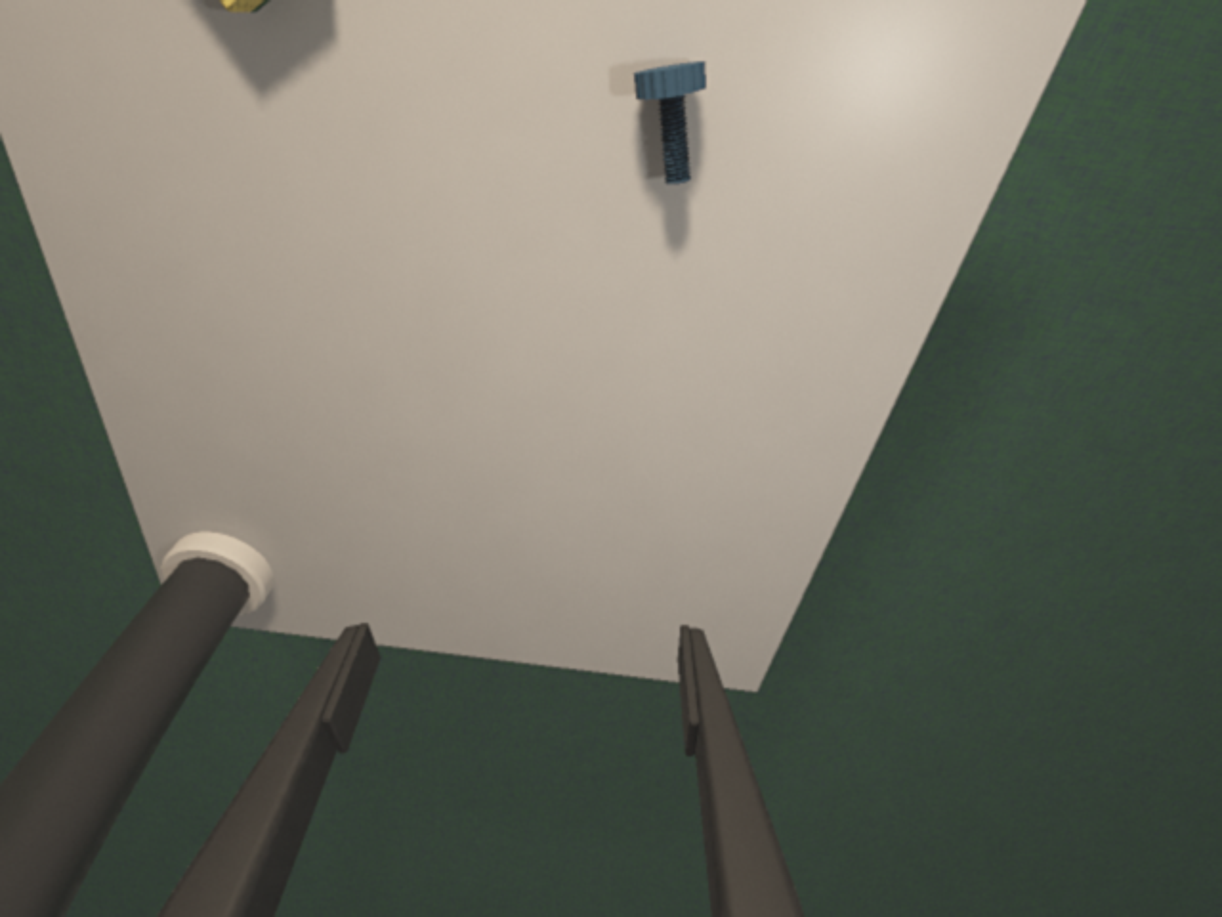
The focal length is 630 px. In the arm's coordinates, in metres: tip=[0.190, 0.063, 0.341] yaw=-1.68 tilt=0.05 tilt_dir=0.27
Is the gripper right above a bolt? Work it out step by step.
Bolt: at (673, 109)
Spot straight below the gripper: (599, 220)
Gap right in the picture ≈ 0.042 m
Gap up in the picture ≈ 0.063 m
Picture right, in the arm's axes = (cos(yaw), sin(yaw)) = (cos(-1.68), sin(-1.68)) = (-0.109, -0.994)
Picture up, in the arm's axes = (-sin(yaw), cos(yaw)) = (0.994, -0.109)
Move = gap right · picture right + gap up · picture up = 0.042 · (-0.109, -0.994) + 0.063 · (0.994, -0.109) = (0.058, -0.049) m
Goal = tip + move = (0.190, 0.063) + (0.058, -0.049) = (0.248, 0.014) m
Distance to move = √(0.058² + (-0.049)²) = 0.076 m
Lined up (within 0.02 m)? 0.076 ≥ 0.02, so no
